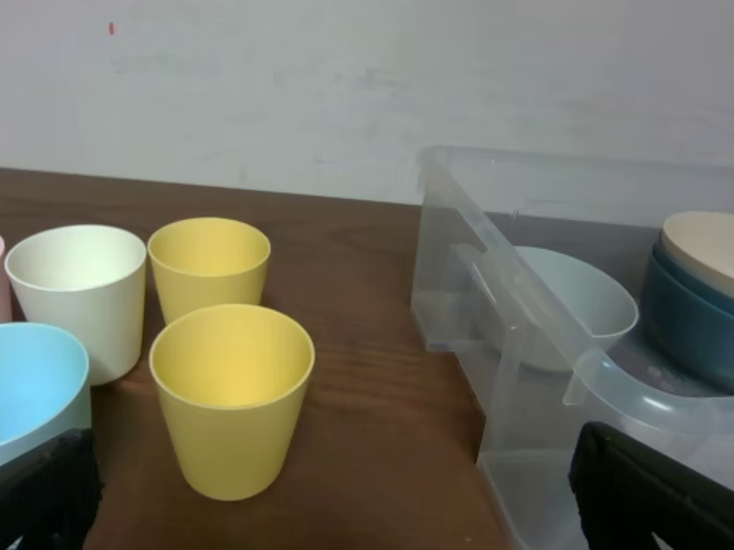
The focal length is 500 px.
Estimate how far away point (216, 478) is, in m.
0.25
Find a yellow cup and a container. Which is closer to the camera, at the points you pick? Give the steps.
Yellow cup: pixel (233, 353), depth ~ 27.3 cm
Container: pixel (583, 207), depth ~ 40.2 cm
Compare the depths: 27.3 < 40.2
Closer to the camera: yellow cup
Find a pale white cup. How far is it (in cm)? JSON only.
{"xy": [75, 266], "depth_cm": 32.5}
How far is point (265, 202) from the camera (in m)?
0.58
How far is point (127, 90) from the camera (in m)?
0.54
